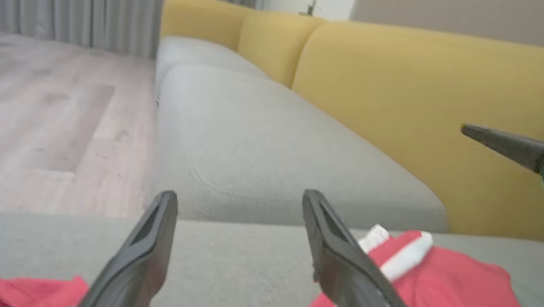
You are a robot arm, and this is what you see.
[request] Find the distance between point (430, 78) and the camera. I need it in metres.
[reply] 0.849
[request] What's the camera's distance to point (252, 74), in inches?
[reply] 58.3
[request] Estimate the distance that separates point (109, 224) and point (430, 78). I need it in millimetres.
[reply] 827
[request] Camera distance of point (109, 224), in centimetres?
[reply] 29.5
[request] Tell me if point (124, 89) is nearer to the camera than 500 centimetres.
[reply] Yes
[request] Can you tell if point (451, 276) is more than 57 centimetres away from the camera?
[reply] No
